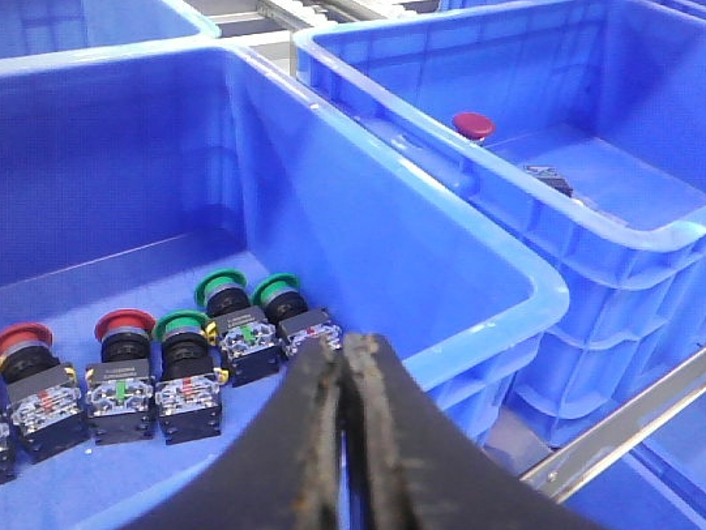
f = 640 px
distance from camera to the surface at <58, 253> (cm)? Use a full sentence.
Relative to the camera, the surface at <58, 253> sits at a depth of 47.1 cm.
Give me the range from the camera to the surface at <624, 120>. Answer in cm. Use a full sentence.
The surface at <624, 120> appears at a camera distance of 73.4 cm.
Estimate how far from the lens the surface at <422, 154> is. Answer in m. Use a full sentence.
Along the camera's viewing axis, the surface at <422, 154> is 0.394 m out.
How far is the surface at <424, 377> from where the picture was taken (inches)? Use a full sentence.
The depth of the surface at <424, 377> is 9.2 in.
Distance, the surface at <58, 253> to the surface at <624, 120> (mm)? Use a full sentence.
The surface at <624, 120> lies at a distance from the surface at <58, 253> of about 610 mm.
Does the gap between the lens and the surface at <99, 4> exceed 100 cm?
no
